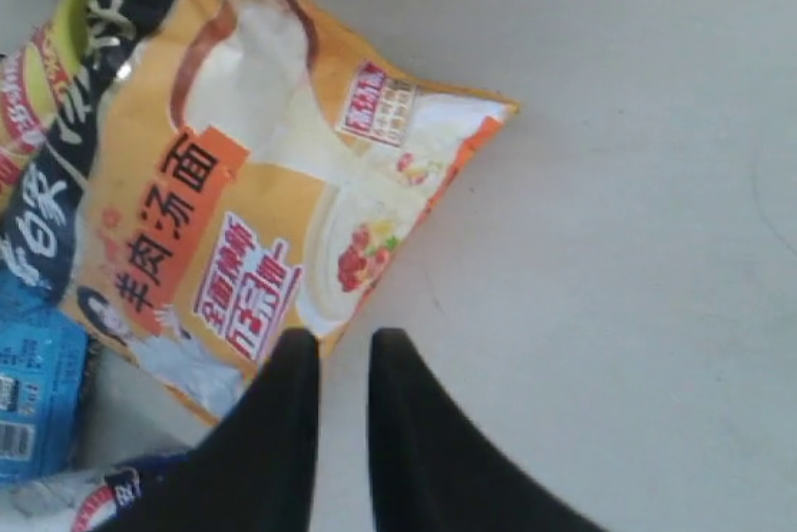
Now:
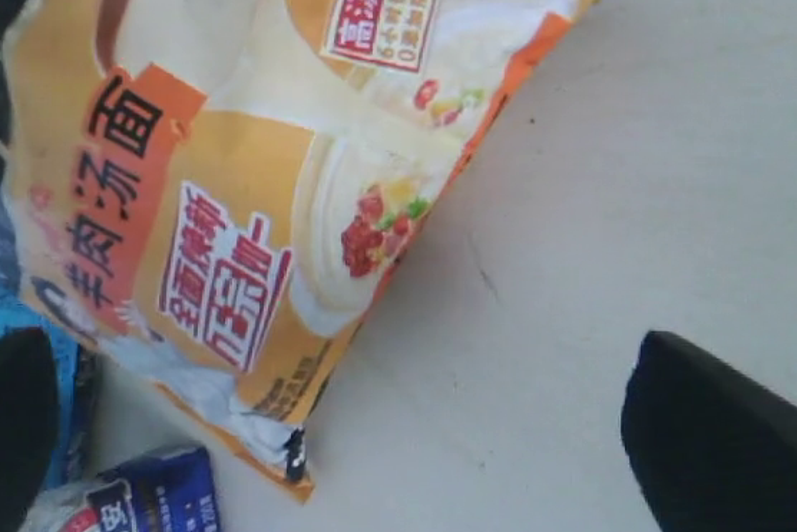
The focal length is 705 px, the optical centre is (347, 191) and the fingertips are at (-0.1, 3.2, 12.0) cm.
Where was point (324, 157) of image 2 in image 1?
[332, 200]
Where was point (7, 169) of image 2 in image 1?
[84, 196]
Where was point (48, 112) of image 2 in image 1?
[128, 154]
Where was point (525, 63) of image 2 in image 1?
[469, 149]
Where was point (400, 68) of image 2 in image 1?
[388, 143]
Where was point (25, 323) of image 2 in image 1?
[42, 337]
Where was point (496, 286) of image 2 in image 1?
[443, 307]
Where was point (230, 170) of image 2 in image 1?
[263, 206]
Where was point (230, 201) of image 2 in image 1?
[260, 228]
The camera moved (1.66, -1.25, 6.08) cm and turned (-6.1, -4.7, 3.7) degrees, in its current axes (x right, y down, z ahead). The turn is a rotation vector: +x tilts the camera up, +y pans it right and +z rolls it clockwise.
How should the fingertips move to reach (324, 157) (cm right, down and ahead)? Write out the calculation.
Match in image 1: (332, 200)
Lens distortion: small
Corrected for the turn = (332, 200) rotated by (6.1, 4.7, -3.7) degrees = (388, 124)
Disparity in x = 388 − 324 = 64 px
Pixels from centre = 388 − 347 = 41 px
Depth = (focal length × move right − pixels from centre × move ahead) / disparity = (705 × 1.66 − 41 × 6.08) / 64 = (1170.3 − 249.28) / 64 = 921.02 / 64 = 14.4 cm
Right of the camera = (x − centre x) × depth / focal length = (324 − 347) × 14.4 / 705 = -0.5 cm
Down from the camera = (y − centre y) × depth / focal length = (157 − 191) × 14.4 / 705 = -0.7 cm
From the fingertips = (right, down, depth) − fingertips = (-0.5, -0.7, 14.4) − (-0.1, 3.2, 12.0) = (-0.4, -3.9, 2.4) cm
Would the fingertips close on that exact spot? no
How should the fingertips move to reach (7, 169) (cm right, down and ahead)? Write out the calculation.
Match in image 1: (84, 196)
Lens distortion: small
Corrected for the turn = (84, 196) rotated by (6.1, 4.7, -3.7) degrees = (146, 136)
Disparity in x = 146 − 7 = 139 px
Pixels from centre = 146 − 347 = -201 px
Depth = (focal length × move right − pixels from centre × move ahead) / disparity = (705 × 1.66 − (-201) × 6.08) / 139 = (1170.3 − (-1222.08)) / 139 = 2392.38 / 139 = 17.2 cm
Right of the camera = (x − centre x) × depth / focal length = (7 − 347) × 17.2 / 705 = -8.3 cm
Down from the camera = (y − centre y) × depth / focal length = (169 − 191) × 17.2 / 705 = -0.5 cm
From the fingertips = (right, down, depth) − fingertips = (-8.3, -0.5, 17.2) − (-0.1, 3.2, 12.0) = (-8.2, -3.7, 5.2) cm
Would the fingertips close on that exact spot? no
